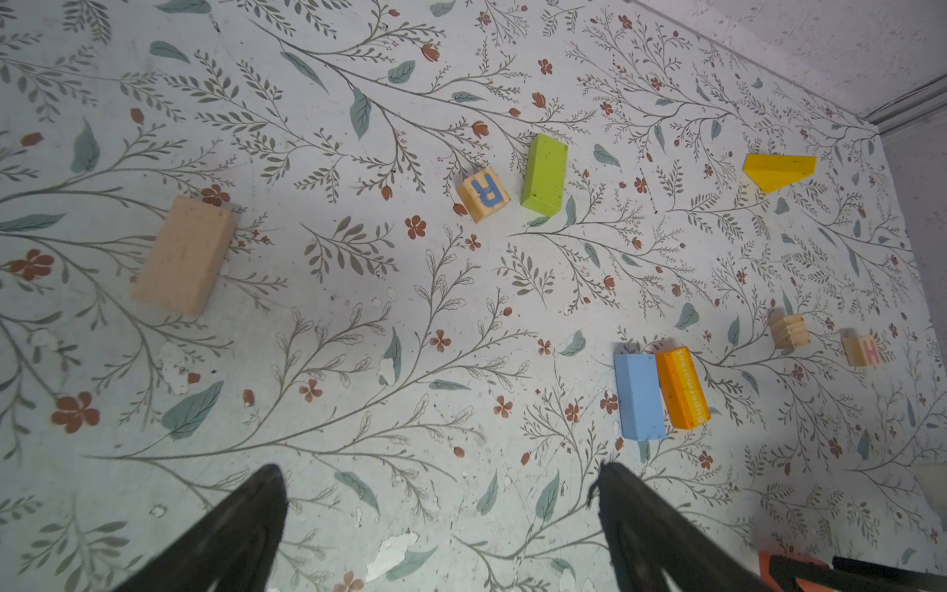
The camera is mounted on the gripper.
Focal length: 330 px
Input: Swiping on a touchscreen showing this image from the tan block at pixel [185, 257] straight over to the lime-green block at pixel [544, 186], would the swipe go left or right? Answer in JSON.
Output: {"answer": "right"}
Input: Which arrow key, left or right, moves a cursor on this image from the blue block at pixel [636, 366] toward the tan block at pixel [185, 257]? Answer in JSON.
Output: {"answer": "left"}
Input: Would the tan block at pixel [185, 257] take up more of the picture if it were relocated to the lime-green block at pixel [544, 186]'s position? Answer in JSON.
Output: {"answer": "no"}
